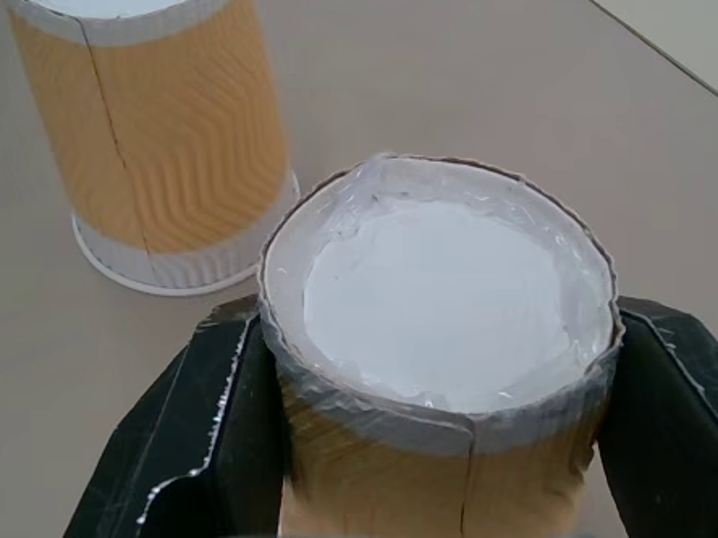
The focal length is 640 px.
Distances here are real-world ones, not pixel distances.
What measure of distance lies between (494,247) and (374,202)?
0.02m

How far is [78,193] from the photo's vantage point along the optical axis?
171 mm

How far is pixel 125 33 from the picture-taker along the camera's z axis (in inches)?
5.31

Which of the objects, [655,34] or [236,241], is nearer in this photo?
[236,241]

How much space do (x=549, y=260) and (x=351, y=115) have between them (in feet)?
0.50

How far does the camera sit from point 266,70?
6.95 inches

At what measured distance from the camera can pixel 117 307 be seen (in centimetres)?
17.7

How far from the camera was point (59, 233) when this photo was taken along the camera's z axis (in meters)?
0.19

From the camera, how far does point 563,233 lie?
0.313ft

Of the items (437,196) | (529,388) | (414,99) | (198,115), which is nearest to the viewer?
(529,388)

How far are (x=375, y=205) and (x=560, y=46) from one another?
0.674 ft

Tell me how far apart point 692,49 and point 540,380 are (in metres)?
0.26

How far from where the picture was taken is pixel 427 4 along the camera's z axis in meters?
0.28

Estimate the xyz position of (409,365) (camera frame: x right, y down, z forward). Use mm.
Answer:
(6, 12, 78)

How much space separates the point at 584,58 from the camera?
26.4cm

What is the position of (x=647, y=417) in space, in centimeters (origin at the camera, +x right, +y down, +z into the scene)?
(3.5, 1.8, 7.5)

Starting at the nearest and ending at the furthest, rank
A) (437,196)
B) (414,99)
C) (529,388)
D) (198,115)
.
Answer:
(529,388), (437,196), (198,115), (414,99)

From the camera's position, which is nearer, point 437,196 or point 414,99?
point 437,196

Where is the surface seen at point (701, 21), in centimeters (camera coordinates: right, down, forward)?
(15.6, -11.3, 28.6)

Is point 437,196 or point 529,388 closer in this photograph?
point 529,388

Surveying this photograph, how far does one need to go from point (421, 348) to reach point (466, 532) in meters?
0.03

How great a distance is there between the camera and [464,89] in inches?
9.65
